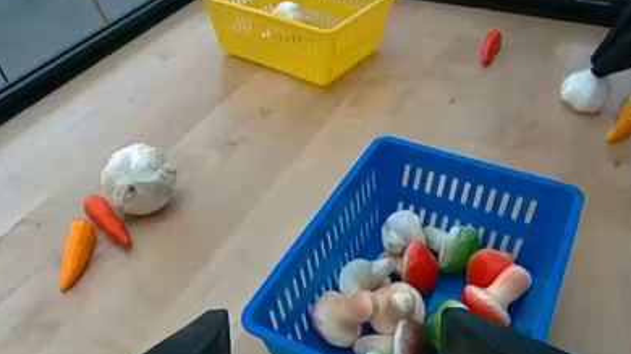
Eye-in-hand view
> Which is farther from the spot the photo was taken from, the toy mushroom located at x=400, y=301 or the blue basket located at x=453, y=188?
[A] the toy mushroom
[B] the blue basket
[B] the blue basket
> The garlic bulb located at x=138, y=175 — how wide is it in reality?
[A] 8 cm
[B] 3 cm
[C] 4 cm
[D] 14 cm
[C] 4 cm
